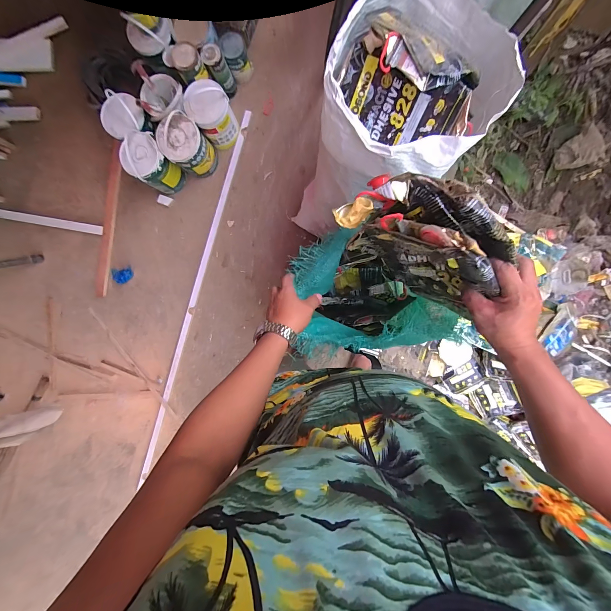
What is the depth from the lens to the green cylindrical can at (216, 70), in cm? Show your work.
Edge pixels: (205, 44), (232, 97)
Actual size across the line of sight: about 26.0 cm
Size in the image = sqrt((232 - 205)^2 + (97 - 44)^2) = 59 px
Focal length: about 280 px
Depth = focal length * actual size / size in the image = 280 * 26.0 / 59 = 123.4 cm
